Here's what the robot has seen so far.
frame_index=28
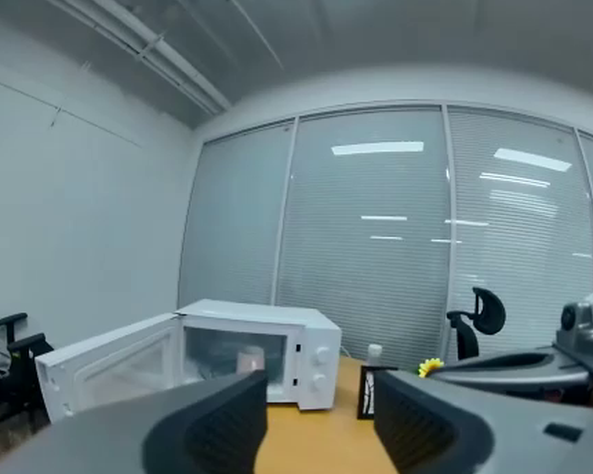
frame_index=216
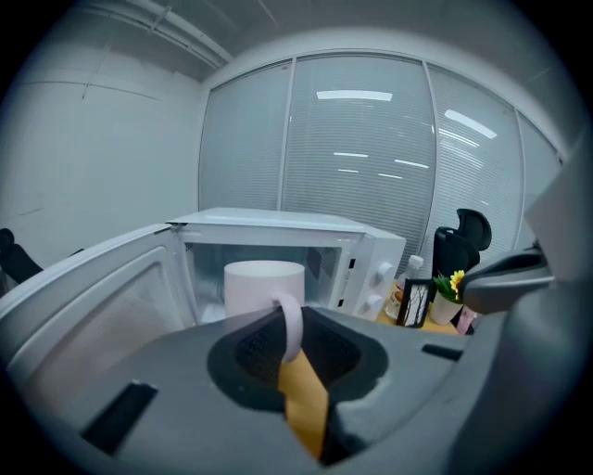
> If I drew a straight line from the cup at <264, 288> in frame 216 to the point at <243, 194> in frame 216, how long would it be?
125.1 centimeters or so.
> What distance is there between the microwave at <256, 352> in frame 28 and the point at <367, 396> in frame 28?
I get 34.3 centimeters.
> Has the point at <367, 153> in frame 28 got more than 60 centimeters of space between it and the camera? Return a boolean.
true
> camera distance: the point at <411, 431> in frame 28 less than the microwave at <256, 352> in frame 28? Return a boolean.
true
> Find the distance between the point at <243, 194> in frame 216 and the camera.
About 119.5 centimeters.
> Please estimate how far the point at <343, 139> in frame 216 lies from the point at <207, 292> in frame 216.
111.8 centimeters or so.
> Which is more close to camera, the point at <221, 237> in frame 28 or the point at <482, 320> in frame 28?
It's the point at <482, 320> in frame 28.
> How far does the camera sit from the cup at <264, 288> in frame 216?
Roughly 11.0 centimeters.
